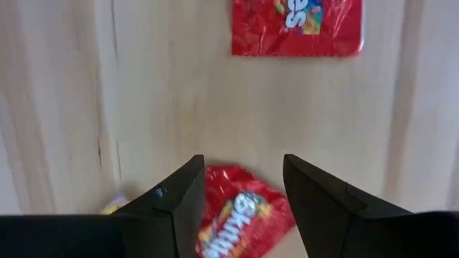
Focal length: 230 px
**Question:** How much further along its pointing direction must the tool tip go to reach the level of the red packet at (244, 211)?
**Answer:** 2.1 cm

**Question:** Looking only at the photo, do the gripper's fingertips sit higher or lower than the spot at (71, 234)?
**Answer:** higher

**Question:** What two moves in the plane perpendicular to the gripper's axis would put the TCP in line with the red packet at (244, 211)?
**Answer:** 0.1 cm to the left, then 4.3 cm down

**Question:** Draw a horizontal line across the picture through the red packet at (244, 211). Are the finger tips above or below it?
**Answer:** above

